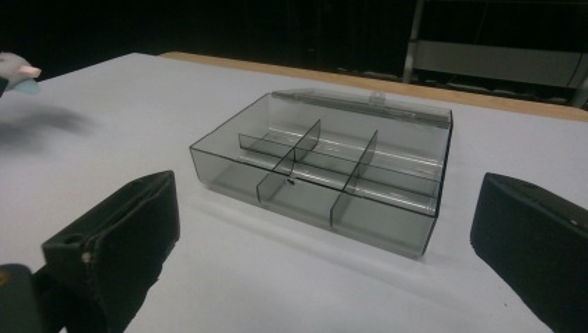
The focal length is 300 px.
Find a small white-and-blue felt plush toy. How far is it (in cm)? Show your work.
Location: (17, 71)
Edge pixels: (18, 91), (21, 58)
Size in pixels = sqrt((21 - 18)**2 + (91 - 58)**2) = 33 px
True size ~ 3.5 cm
Distance = focal length * true size / size in pixels = 300 * 3.5 / 33 = 31.8 cm
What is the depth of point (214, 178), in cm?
25.2
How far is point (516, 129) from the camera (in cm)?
33.0
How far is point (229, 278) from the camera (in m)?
0.19
